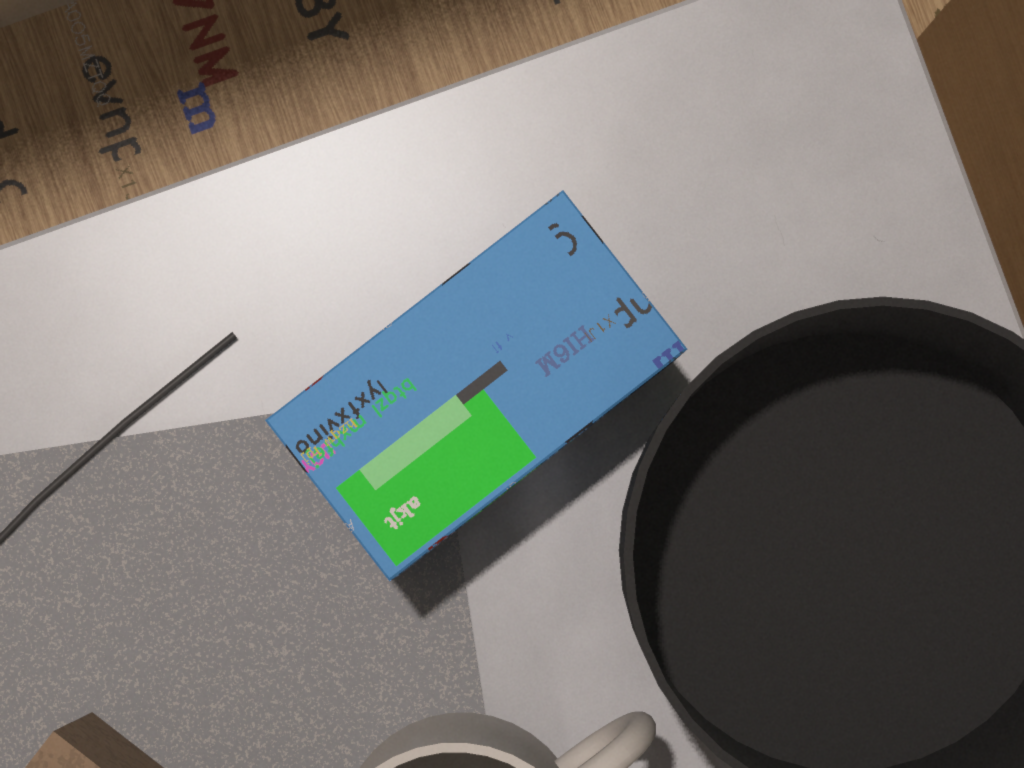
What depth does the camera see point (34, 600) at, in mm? 885 mm.
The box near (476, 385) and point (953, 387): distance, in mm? 187 mm.
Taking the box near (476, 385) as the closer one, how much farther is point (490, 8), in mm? 762 mm.
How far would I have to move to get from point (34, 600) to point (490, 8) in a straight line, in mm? 781 mm.
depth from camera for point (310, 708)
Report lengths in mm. 883 mm.
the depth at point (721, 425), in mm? 885 mm.
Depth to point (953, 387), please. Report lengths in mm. 886 mm.
